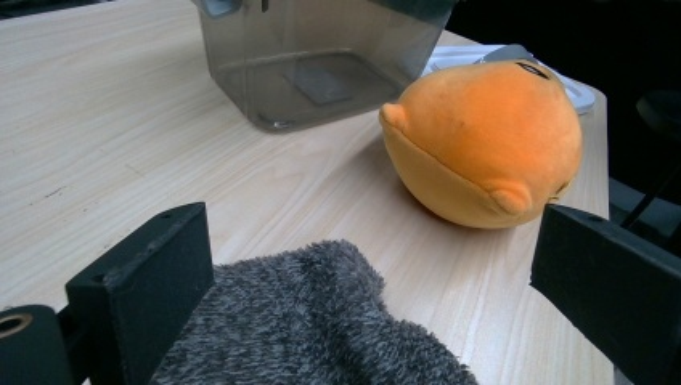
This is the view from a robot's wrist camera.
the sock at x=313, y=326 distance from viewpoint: 174mm.
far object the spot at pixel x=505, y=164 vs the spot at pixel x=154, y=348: The spot at pixel x=505, y=164.
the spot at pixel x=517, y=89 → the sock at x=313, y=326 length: 187mm.
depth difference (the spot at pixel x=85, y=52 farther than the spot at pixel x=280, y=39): 99mm.
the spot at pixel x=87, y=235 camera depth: 205mm.
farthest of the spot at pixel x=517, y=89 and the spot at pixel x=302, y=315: The spot at pixel x=517, y=89.
